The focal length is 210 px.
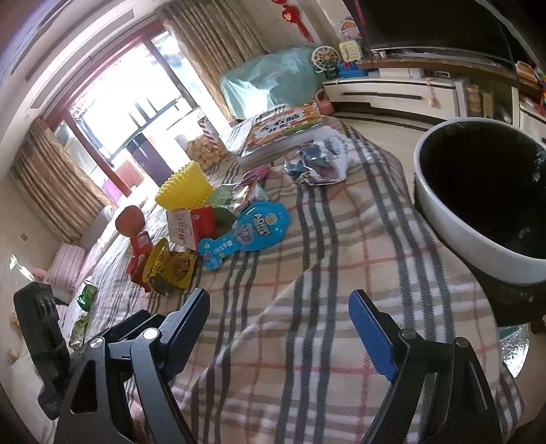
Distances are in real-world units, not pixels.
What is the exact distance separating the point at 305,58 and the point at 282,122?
1.651 m

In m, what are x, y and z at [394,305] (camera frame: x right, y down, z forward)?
(0.074, 0.045, 0.113)

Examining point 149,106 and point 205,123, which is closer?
point 205,123

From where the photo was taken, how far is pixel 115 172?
194.3 cm

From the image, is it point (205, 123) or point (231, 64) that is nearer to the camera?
point (205, 123)

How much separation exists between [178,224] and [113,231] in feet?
5.138

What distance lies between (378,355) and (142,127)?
4.216 m

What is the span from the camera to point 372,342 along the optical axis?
0.077 m

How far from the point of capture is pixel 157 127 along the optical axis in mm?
2998

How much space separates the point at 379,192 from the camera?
0.503ft

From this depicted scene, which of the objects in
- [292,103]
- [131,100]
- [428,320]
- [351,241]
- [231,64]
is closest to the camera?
[428,320]

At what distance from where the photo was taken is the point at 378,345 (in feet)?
0.233

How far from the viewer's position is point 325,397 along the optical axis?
0.098 m

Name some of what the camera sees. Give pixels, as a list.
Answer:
- black liner (477, 212)

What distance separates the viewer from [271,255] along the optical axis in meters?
0.200

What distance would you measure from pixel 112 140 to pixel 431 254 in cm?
427.3

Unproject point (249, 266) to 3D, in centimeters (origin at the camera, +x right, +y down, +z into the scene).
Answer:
(-2.7, 3.1, 20.2)

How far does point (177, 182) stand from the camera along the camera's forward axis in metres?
0.279
